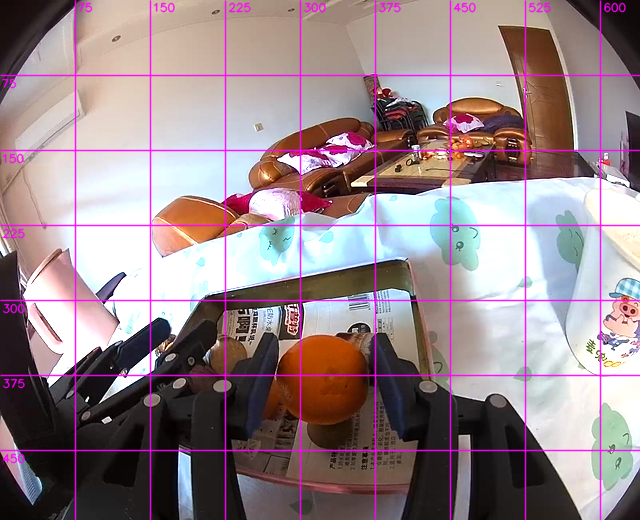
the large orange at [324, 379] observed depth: 10.0 cm
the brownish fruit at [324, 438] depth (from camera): 11.6 cm
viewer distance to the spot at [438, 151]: 159.8 cm
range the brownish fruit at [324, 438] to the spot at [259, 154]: 291.3 cm
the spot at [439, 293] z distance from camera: 18.5 cm
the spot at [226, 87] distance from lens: 198.7 cm
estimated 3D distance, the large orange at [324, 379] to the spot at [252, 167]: 282.8 cm
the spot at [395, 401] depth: 7.3 cm
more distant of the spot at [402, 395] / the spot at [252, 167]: The spot at [252, 167]
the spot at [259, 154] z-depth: 251.6 cm
